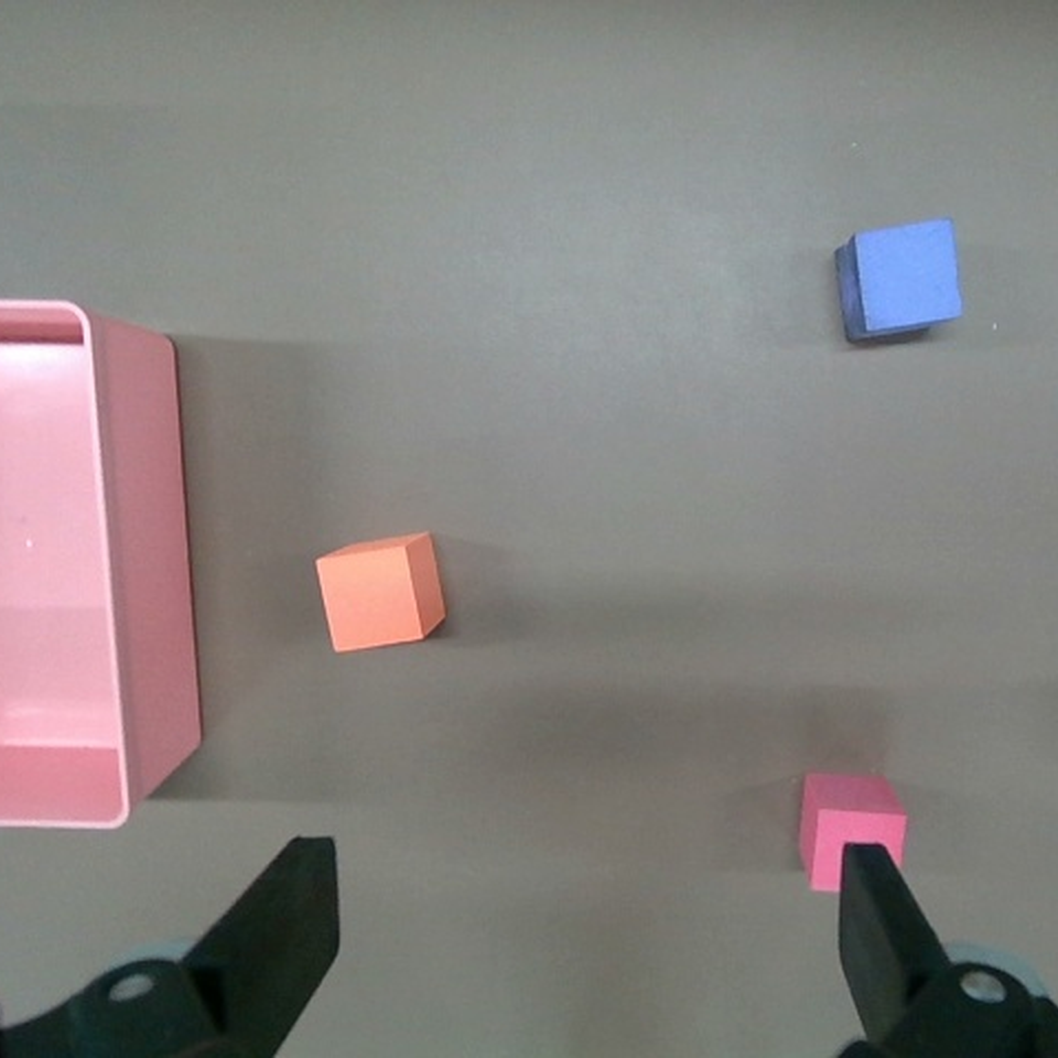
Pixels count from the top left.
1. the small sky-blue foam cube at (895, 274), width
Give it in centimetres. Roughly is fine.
7cm.
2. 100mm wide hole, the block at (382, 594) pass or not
Yep.
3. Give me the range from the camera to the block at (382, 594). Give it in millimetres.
545mm.
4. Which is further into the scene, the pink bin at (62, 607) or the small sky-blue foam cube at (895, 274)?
The pink bin.
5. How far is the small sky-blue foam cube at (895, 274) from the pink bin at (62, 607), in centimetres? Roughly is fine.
62cm.
